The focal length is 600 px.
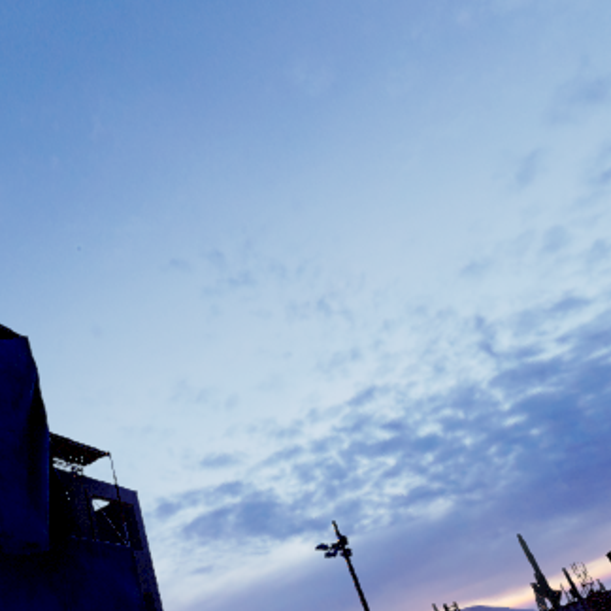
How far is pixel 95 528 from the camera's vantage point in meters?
22.1

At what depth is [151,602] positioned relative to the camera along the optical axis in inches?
910

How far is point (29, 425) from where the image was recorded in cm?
1885

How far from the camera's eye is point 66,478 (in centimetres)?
2216

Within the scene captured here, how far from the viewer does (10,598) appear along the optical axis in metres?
14.4

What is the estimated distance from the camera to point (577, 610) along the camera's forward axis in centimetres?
4830
